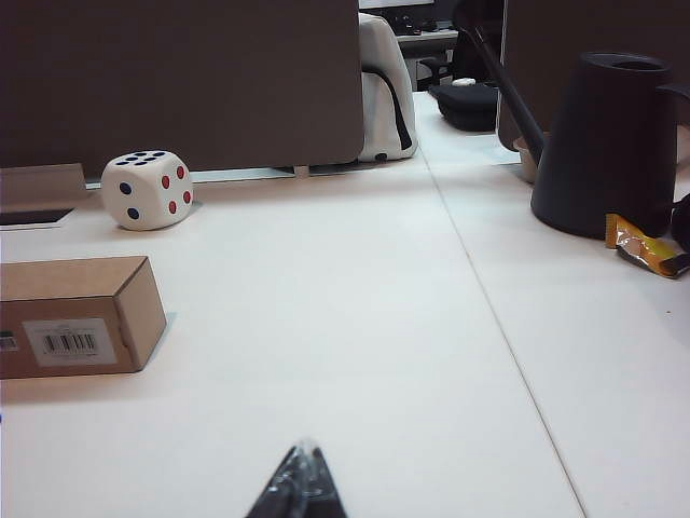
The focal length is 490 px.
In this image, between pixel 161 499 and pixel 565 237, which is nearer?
pixel 161 499

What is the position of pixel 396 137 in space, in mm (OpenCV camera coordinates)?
(72, -191, 783)

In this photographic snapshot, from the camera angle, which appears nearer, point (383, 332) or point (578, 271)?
point (383, 332)

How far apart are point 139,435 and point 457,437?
198mm

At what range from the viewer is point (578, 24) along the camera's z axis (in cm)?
64.2

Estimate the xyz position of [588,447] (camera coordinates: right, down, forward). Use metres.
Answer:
(0.135, 0.108, 0.281)

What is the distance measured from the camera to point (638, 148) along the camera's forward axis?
18.70 inches

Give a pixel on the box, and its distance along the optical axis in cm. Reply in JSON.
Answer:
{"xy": [74, 315], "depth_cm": 34.6}

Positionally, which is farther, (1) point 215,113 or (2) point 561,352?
(1) point 215,113

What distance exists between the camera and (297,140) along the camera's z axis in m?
0.724

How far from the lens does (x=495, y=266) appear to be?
47.6 centimetres

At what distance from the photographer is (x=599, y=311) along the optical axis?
1.307 feet

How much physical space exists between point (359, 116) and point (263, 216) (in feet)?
0.692

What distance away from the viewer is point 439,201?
636mm

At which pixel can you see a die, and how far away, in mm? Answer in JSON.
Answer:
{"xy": [148, 190], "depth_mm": 582}

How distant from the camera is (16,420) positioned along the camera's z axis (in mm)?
330

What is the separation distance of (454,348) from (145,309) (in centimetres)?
23.9

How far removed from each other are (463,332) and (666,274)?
20.6cm

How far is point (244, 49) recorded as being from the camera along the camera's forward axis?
66.5 centimetres

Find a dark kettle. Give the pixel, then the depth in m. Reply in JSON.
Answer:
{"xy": [620, 140], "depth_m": 0.477}
